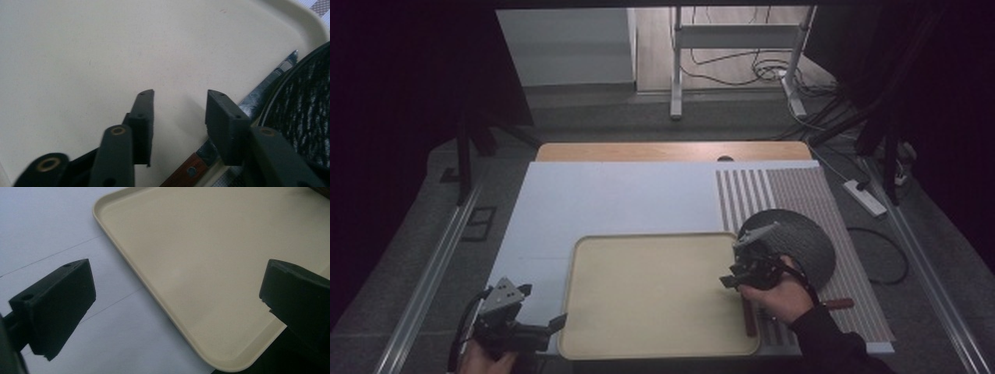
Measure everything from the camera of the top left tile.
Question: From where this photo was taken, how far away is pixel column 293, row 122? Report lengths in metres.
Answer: Approximately 0.101 m.

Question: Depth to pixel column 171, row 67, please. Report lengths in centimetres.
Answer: Approximately 14.3 cm.

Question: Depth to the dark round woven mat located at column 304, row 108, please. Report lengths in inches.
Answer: Approximately 4.0 in.

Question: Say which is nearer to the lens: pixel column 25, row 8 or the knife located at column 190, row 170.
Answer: The knife located at column 190, row 170.

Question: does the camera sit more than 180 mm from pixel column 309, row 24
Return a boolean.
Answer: False

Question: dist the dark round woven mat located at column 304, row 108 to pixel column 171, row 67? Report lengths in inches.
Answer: Approximately 3.7 in.

